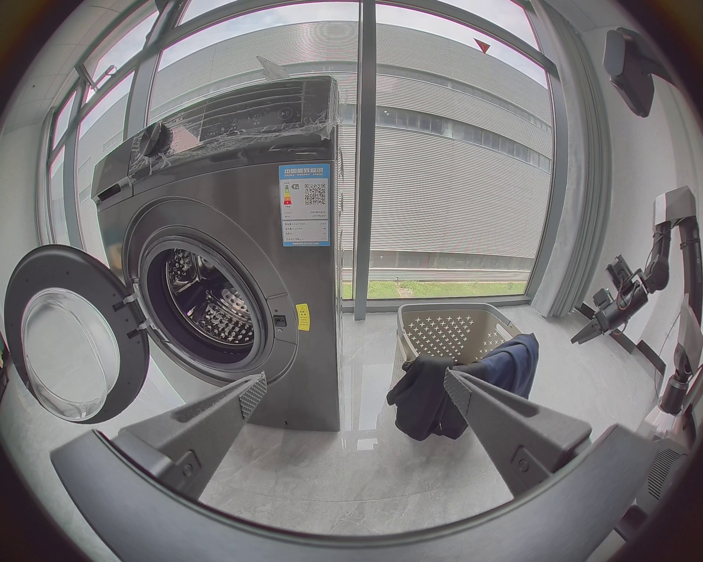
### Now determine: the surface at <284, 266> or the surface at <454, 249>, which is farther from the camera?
The surface at <454, 249>

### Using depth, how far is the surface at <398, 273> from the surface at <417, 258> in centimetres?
15.4 cm

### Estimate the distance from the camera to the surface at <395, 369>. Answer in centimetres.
60.3 cm

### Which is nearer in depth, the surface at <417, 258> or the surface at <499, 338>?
The surface at <499, 338>

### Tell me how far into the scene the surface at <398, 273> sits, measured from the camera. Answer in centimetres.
116.9 cm

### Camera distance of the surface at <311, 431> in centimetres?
51.7 cm

